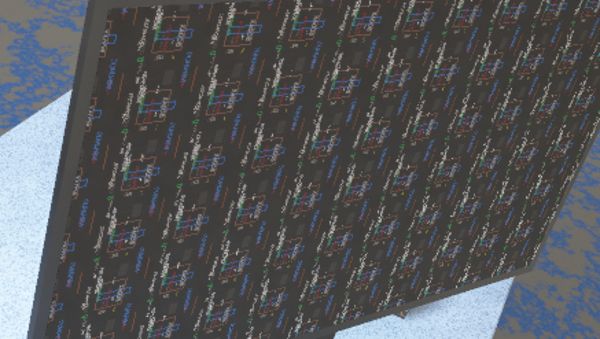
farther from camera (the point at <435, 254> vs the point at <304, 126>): The point at <435, 254>.
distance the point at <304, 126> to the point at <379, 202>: 14.1 centimetres.
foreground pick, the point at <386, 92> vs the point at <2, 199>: The point at <386, 92>.
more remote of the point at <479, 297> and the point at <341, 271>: The point at <479, 297>.
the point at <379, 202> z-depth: 85.4 centimetres.
